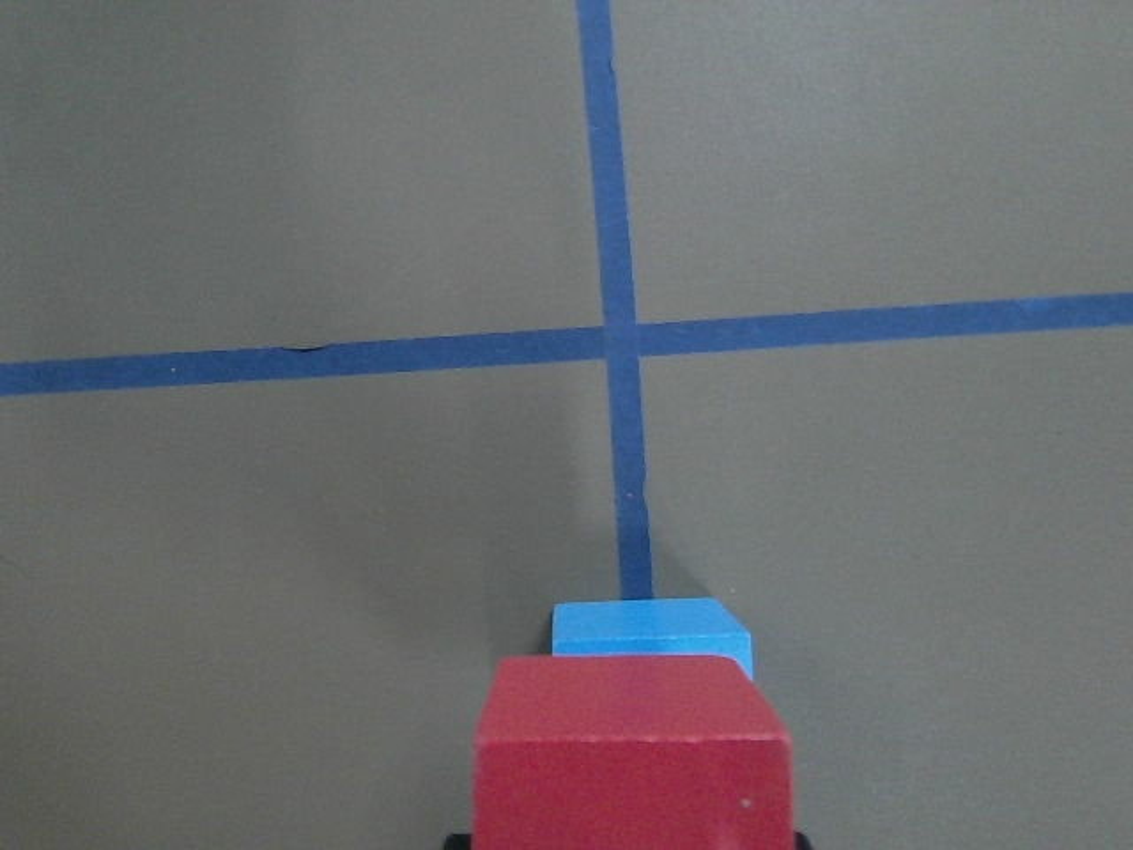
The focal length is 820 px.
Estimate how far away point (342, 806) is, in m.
0.251
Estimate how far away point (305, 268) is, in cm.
25.2
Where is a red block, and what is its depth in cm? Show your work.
Position in the image: (620, 751)
Endpoints: (477, 752), (790, 752)
Apparent span = 790 − 477 = 313 px
Physical span ≈ 5.0 cm
Depth = focal length × physical span ÷ apparent span = 820 × 5.0 ÷ 313 = 13.1 cm
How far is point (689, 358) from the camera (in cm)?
25.1
